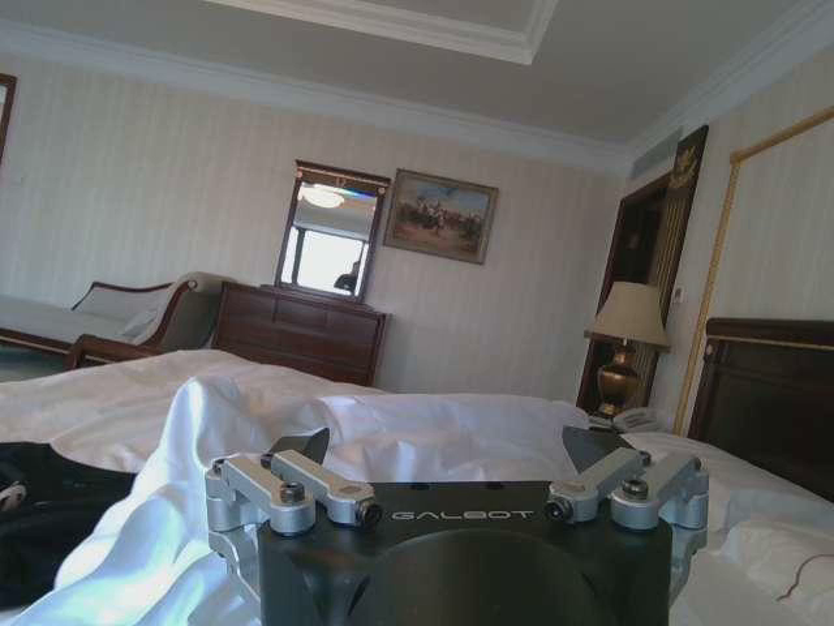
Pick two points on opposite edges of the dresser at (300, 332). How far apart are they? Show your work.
Physical span ≈ 109.0 cm
Endpoints: (219, 317), (379, 348)
Span in pixels = √((379 − 219)² + (348 − 317)²) = 163 px
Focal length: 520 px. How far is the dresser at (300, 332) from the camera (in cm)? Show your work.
Depth = focal length × physical span ÷ span in pixels = 520 × 109.0 ÷ 163 = 347.7 cm
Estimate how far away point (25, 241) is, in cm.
384.1
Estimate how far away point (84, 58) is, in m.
3.805
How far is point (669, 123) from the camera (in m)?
3.134
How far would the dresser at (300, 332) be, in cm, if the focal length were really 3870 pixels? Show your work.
Depth = focal length × physical span ÷ span in pixels = 3870 × 109.0 ÷ 163 = 2587.9 cm
